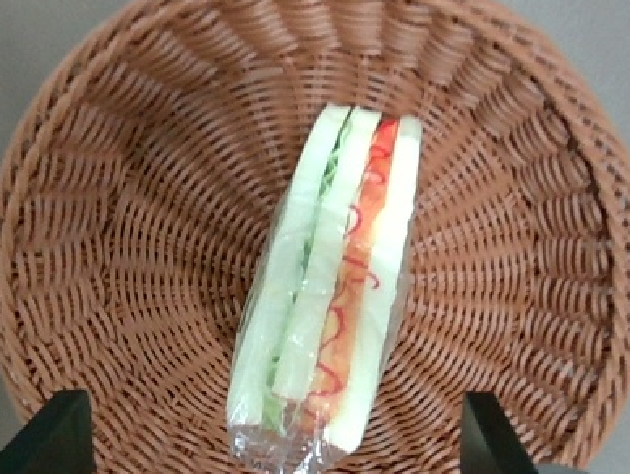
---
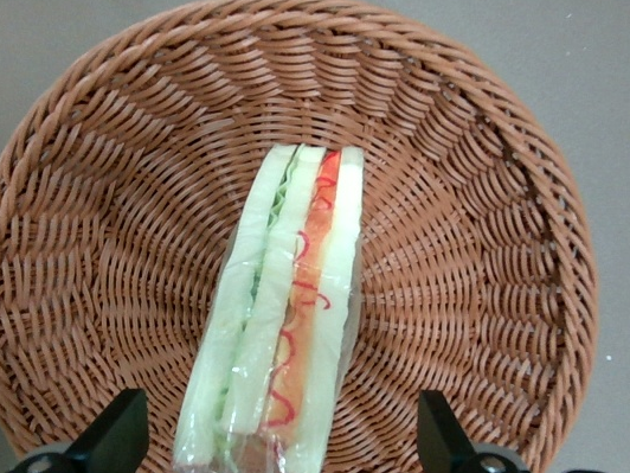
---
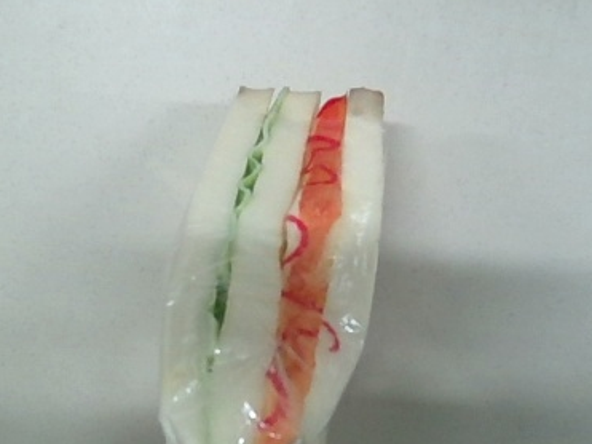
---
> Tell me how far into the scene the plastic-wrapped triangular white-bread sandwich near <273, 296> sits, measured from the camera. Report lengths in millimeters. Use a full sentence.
In this image, the depth of the plastic-wrapped triangular white-bread sandwich near <273, 296> is roughly 140 millimeters.
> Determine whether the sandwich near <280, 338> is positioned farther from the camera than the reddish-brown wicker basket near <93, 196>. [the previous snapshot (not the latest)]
no
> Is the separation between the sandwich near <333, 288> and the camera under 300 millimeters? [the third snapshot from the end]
yes
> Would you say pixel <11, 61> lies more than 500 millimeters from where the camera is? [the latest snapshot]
no
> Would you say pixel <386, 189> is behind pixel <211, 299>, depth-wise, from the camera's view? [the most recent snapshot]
yes
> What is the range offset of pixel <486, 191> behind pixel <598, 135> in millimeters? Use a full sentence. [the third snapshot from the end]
Pixel <486, 191> is more remote from the camera than pixel <598, 135> by 48 millimeters.
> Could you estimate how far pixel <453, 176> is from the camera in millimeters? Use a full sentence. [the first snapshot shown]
Along the camera's viewing axis, pixel <453, 176> is 305 millimeters out.
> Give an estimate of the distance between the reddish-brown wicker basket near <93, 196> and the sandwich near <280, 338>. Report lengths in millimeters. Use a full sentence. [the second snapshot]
The Euclidean distance from the reddish-brown wicker basket near <93, 196> to the sandwich near <280, 338> measures 144 millimeters.
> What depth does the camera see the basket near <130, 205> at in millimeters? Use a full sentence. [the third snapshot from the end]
Seen from the camera, the basket near <130, 205> lies at a depth of 318 millimeters.
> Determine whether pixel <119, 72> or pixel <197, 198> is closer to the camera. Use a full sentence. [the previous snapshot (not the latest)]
Of pixel <197, 198> and pixel <119, 72>, the one nearer the lens is pixel <119, 72>.
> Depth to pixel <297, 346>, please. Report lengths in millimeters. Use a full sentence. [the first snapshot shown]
Seen from the camera, pixel <297, 346> lies at a depth of 219 millimeters.
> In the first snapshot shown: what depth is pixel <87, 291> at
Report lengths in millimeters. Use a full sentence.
By my estimate, pixel <87, 291> is 318 millimeters from the camera.
